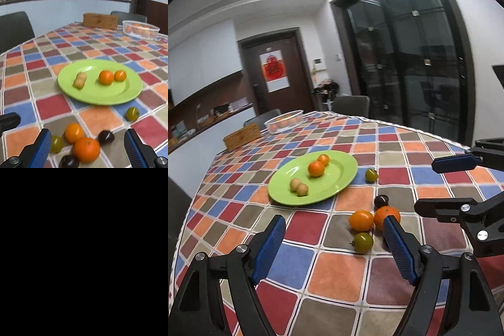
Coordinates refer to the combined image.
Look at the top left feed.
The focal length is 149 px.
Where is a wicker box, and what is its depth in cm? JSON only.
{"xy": [100, 20], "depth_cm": 98.3}
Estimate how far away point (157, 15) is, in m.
2.011
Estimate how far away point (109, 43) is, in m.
0.704
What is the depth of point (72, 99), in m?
0.336
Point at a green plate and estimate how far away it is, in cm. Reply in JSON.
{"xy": [124, 94], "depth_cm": 34.0}
